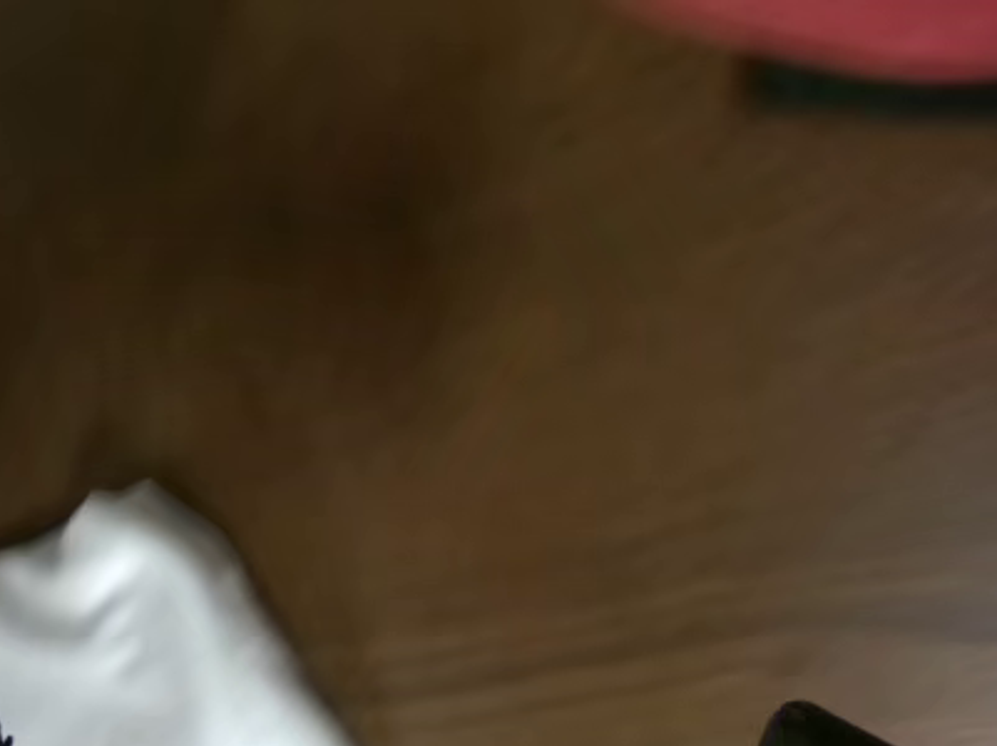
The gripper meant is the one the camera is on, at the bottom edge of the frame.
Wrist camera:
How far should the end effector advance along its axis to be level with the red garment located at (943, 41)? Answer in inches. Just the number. 4.7
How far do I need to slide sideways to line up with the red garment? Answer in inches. right by 4.7
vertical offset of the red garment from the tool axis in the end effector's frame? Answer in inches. up by 3.1
